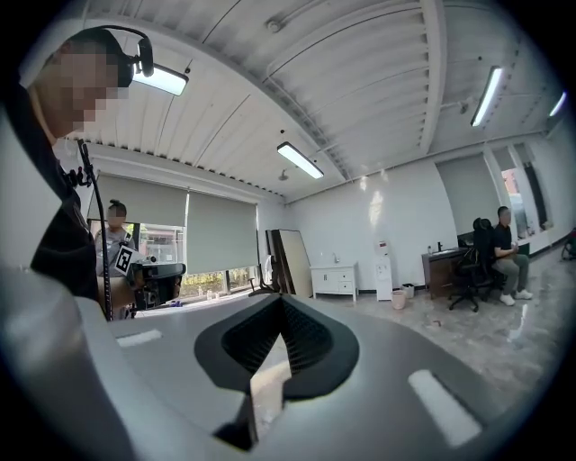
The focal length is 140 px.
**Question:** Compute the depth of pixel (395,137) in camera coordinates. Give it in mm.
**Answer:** Its depth is about 1829 millimeters.

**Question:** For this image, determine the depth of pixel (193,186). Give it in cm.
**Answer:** 237.2 centimeters from the camera.

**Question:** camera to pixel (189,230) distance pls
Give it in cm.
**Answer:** Its depth is about 227.2 centimeters.

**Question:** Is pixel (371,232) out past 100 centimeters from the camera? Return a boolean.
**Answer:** true

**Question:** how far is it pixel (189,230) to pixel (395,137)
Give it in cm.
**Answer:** Roughly 425.4 centimeters.

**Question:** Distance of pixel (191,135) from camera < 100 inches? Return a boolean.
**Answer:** true

